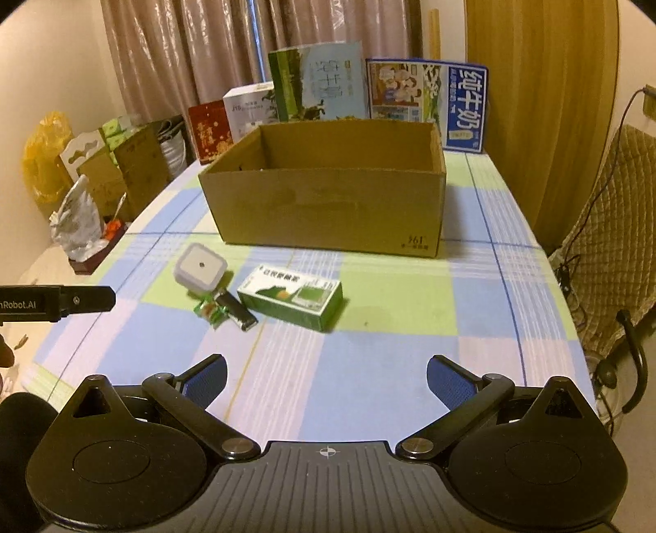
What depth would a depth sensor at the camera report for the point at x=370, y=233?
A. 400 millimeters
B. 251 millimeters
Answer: A. 400 millimeters
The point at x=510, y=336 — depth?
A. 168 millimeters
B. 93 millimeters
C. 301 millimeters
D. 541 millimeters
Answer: C. 301 millimeters
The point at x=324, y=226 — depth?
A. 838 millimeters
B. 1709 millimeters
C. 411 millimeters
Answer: C. 411 millimeters
